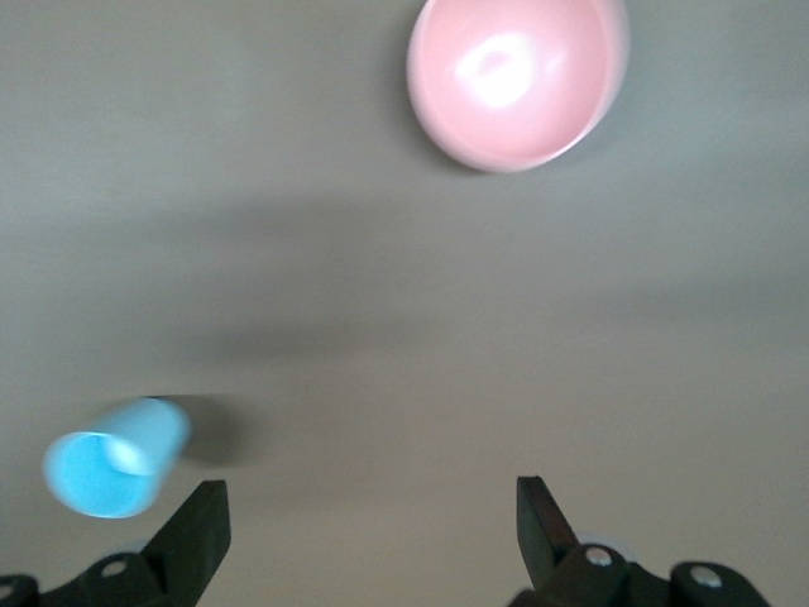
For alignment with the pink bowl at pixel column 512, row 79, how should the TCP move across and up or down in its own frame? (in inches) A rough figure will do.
right 4 inches, up 8 inches
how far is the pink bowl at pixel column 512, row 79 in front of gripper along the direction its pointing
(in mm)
219 millimetres
